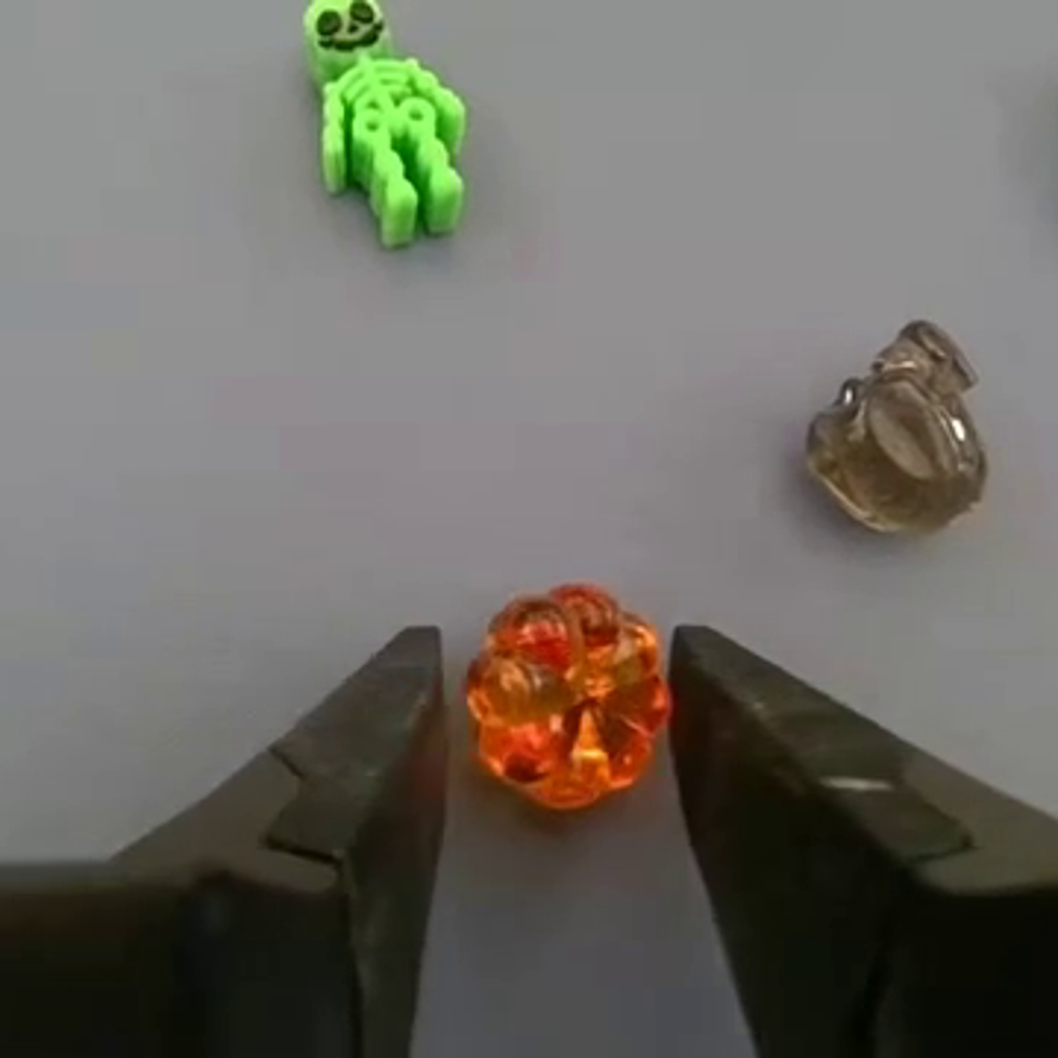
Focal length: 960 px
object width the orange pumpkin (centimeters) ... 2.1
